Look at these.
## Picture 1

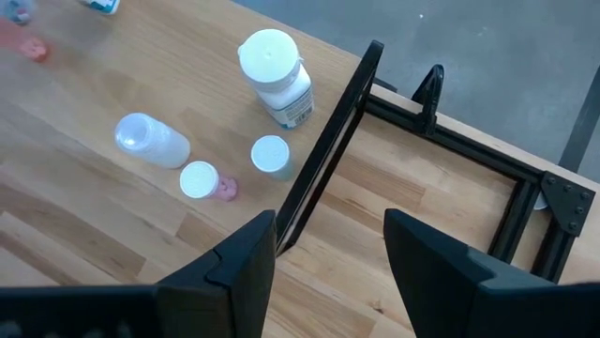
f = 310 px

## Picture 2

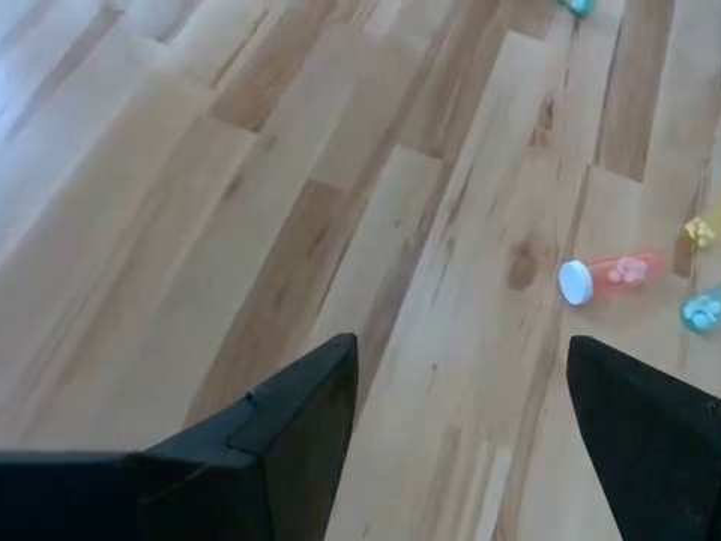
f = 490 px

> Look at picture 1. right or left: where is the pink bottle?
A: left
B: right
A
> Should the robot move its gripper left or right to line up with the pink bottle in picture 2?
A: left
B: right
B
